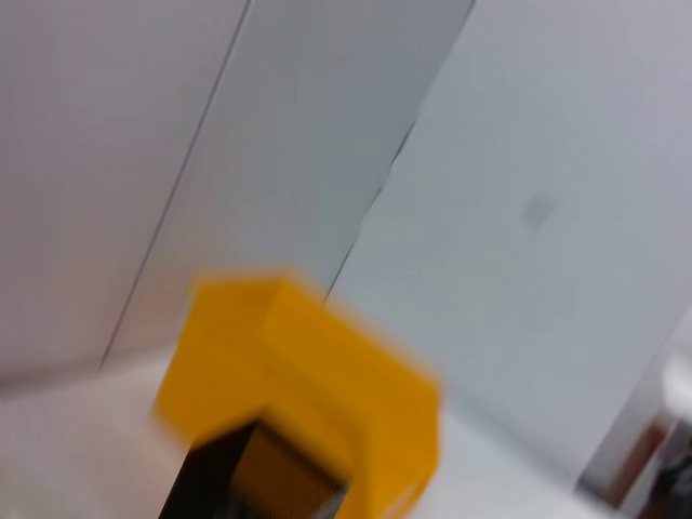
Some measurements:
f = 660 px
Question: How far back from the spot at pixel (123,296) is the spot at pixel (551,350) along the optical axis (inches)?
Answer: 9.4 in

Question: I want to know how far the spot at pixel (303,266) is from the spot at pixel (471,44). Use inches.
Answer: 13.8 in

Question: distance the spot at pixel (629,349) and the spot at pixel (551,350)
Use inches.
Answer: 3.4 in

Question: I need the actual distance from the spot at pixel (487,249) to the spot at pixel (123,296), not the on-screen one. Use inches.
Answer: 18.2 in

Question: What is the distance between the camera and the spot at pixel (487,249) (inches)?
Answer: 33.2 in

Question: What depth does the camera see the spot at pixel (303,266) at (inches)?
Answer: 32.9 in

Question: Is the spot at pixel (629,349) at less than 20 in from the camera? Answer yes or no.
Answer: no

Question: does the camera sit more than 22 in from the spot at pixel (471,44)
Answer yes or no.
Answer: yes

